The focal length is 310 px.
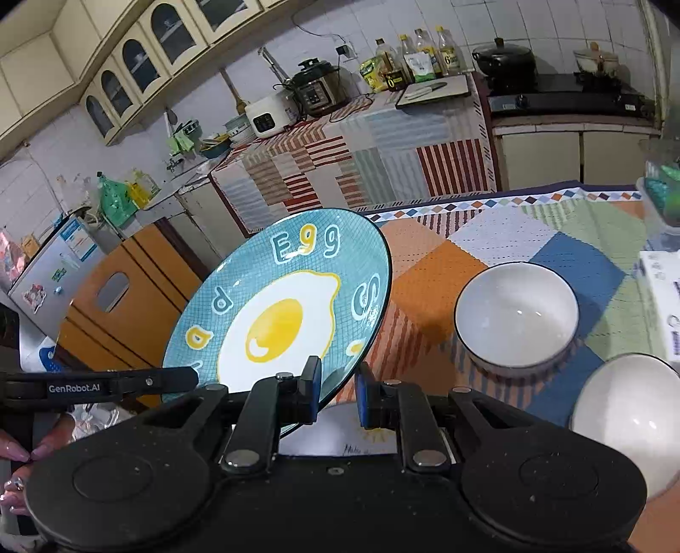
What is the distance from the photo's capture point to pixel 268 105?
130.3 cm

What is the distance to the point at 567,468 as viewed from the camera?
0.147ft

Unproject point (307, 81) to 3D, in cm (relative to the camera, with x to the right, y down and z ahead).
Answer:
(-12.4, -98.0, 120.1)

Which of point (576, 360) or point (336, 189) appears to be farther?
point (336, 189)

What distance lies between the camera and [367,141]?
1.13 m

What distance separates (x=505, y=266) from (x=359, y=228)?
18.0 centimetres

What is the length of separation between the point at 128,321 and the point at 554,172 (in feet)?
4.66

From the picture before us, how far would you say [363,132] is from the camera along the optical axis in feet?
3.62

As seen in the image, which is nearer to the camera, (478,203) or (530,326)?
(530,326)

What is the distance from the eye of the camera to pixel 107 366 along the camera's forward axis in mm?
524

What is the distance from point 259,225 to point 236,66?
3.140 ft

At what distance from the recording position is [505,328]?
0.28 meters

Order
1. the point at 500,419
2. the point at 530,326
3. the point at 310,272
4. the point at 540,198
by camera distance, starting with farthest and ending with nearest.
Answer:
1. the point at 540,198
2. the point at 530,326
3. the point at 310,272
4. the point at 500,419

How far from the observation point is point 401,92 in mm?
1120

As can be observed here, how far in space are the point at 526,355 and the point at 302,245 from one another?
22.6 cm

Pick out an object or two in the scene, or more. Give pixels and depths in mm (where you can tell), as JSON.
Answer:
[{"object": "wooden chair", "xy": [123, 306], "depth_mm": 577}, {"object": "white box", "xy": [667, 298]}, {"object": "clear container", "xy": [663, 200]}, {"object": "white sheet", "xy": [340, 438], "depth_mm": 301}]

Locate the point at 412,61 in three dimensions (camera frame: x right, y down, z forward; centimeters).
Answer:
(33.8, -102.0, 107.1)

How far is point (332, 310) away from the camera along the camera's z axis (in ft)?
0.61
